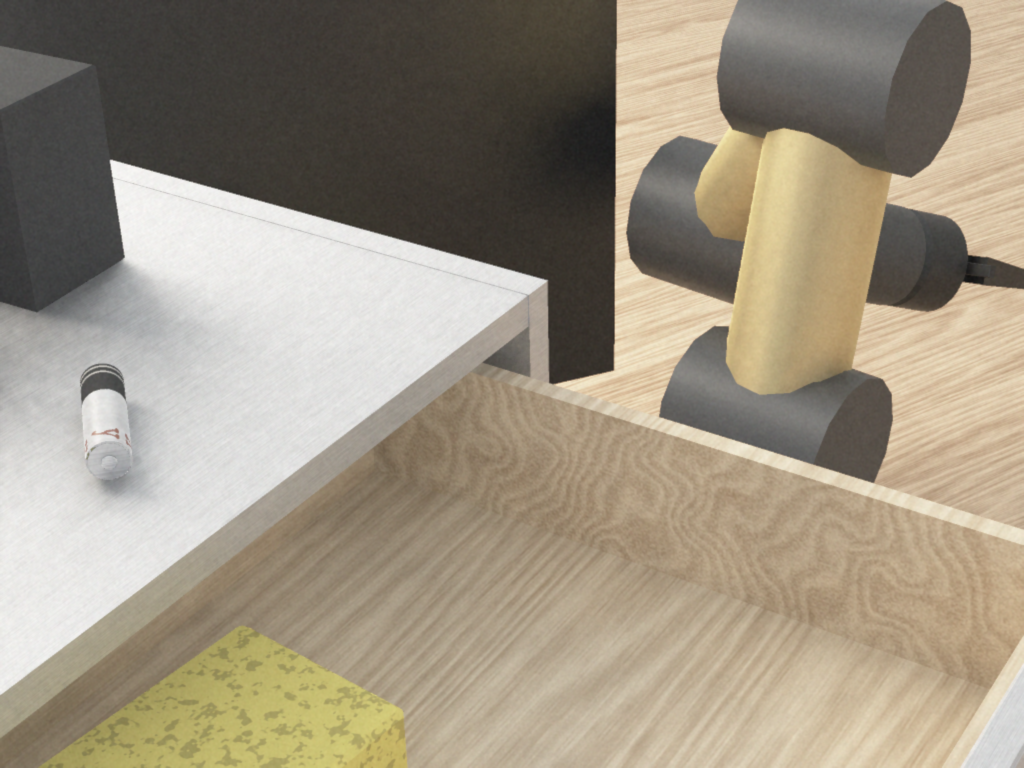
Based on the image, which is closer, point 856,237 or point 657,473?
point 657,473

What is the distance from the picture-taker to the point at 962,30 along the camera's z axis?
99.8cm

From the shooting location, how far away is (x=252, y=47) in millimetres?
1123

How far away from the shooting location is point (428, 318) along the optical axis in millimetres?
634

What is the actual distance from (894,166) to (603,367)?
1.339 ft

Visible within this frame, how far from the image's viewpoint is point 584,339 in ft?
4.365

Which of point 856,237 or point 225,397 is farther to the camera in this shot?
point 856,237

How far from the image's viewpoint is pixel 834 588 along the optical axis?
60.8 centimetres

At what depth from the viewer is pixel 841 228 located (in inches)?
39.86

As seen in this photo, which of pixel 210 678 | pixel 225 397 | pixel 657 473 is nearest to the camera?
pixel 210 678

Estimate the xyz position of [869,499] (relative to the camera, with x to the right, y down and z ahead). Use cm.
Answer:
(11.8, 3.8, 58.2)

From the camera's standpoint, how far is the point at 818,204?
1007 millimetres

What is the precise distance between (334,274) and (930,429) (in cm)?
88.3

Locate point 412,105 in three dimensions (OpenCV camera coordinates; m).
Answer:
(-0.067, -0.187, 1.184)

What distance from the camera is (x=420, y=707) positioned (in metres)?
0.589

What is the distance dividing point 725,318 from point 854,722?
1052 mm

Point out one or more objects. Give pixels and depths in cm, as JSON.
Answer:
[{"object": "battery", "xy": [105, 422], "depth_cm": 55.1}]

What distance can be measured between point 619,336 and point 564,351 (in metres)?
0.266
